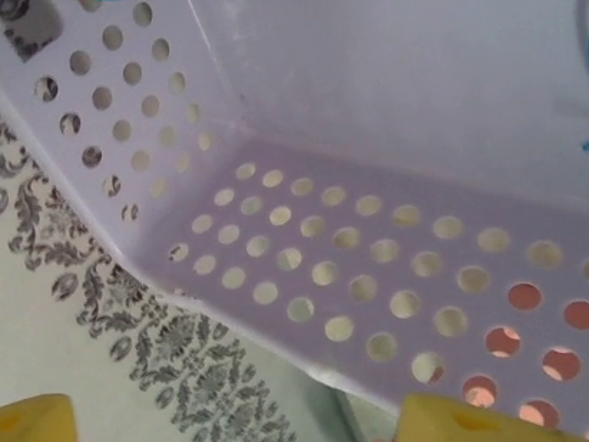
Q: Estimate how far from the lens the point at <103, 294> is. Round it. Reply in plain English.
A: The depth is 29 centimeters.
Q: the point at <172, 350> or the point at <19, 263> nearer to camera
Reply in plain English.
A: The point at <19, 263> is nearer the lens.
Q: At what distance from the camera does the point at <105, 83> appear? Round it. Reply in plain English.
A: It's 19 centimeters away.
Q: is the point at <447, 180> closer than 10 centimeters to the camera
(Y/N)
A: N
Q: Distance of the point at <571, 352> from the lens? Round it. Reply in plain English.
A: 16 centimeters, roughly.
Q: Measure how far the point at <105, 83> and the point at <19, 263> are from each other. Round it. Reply in plain English.
A: ~11 centimeters
Q: What's the z-distance of the point at <60, 49> from the camera? Round it. Reply in plain English.
A: 17 centimeters or so.
Q: Give me the direct distance from the point at <172, 350> to the point at <571, 352>. Round it. Reply in plain English.
A: Straight line: 24 centimeters.
